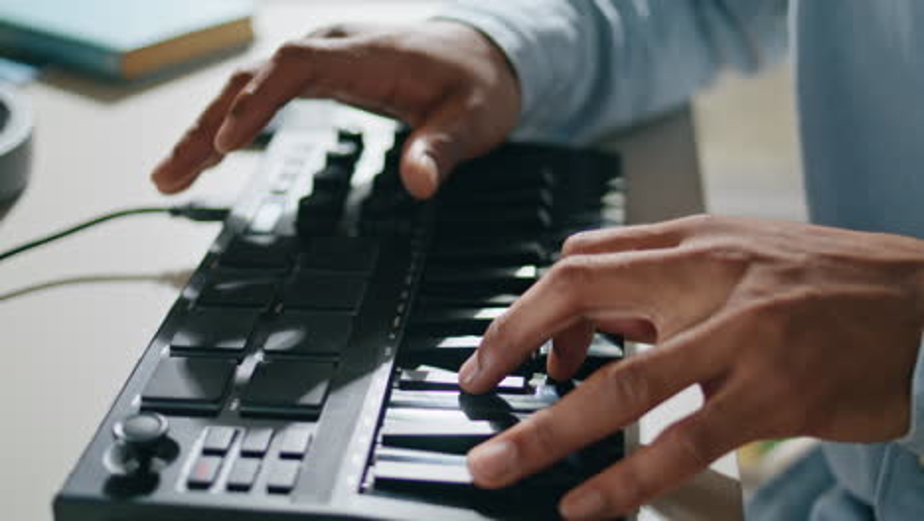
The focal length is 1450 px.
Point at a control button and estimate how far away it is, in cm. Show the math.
Location: (287, 389)
Edge pixels: (241, 399), (332, 375)
Apparent size = sqrt((332 - 241)^2 + (399 - 375)^2) = 94 px
Physical size ≈ 3.0 cm
Depth = focal length * physical size / apparent size = 1450 * 3.0 / 94 = 46.3 cm
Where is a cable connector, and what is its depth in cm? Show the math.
Location: (200, 212)
Edge pixels: (170, 210), (230, 214)
Apparent size = sqrt((230 - 170)^2 + (214 - 210)^2) = 60 px
Physical size ≈ 2.4 cm
Depth = focal length * physical size / apparent size = 1450 * 2.4 / 60 = 58.0 cm
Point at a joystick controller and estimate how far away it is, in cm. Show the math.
Location: (141, 445)
Edge pixels: (107, 468), (168, 425)
Apparent size = sqrt((168 - 107)^2 + (468 - 425)^2) = 75 px
Physical size ≈ 2.2 cm
Depth = focal length * physical size / apparent size = 1450 * 2.2 / 75 = 42.5 cm
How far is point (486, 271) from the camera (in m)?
0.53
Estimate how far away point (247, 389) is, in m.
0.46
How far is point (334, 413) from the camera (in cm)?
45.4
